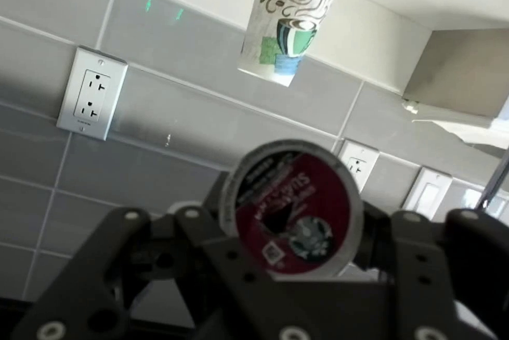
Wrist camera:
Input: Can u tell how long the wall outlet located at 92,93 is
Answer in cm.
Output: 11.6 centimetres.
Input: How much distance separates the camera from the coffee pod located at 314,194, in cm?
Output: 13.6 centimetres.
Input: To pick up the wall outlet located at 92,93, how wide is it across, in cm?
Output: 6.9 centimetres.
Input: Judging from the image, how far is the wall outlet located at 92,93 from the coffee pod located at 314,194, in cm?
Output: 44.4 centimetres.
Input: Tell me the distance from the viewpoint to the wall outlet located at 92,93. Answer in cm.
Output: 52.6 centimetres.
